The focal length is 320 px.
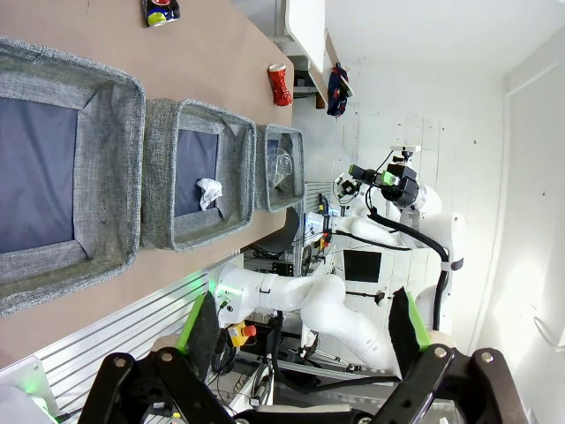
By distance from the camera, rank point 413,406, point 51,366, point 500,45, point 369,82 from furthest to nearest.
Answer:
point 369,82, point 500,45, point 51,366, point 413,406

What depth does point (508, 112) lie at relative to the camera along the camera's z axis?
2.863 meters

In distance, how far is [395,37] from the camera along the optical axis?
264.4cm

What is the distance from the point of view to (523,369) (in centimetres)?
198.4

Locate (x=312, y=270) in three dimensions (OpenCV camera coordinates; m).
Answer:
(0.200, 0.421, 2.444)

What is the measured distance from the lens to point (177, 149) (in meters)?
0.526

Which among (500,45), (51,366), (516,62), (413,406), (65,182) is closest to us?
(413,406)

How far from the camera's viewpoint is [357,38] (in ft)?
9.291

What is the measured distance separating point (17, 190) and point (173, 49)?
1.164 ft

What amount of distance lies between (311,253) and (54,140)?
2.144 m

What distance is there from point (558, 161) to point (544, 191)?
0.343 metres

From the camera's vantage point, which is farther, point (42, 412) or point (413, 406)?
point (42, 412)

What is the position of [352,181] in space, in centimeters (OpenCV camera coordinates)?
(39.8, -20.7, 188.0)

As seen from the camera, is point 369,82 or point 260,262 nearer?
point 260,262

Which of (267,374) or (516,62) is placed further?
(516,62)

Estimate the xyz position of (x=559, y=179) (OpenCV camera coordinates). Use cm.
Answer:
(213.3, -28.4, 183.0)

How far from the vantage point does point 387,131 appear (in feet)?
11.453

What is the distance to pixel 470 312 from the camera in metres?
3.389

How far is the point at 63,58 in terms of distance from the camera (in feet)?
0.687

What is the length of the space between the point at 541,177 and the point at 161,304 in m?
2.955

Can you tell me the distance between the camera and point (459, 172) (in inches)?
128.05

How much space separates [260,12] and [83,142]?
88.60 inches

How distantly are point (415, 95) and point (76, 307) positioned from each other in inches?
148.30
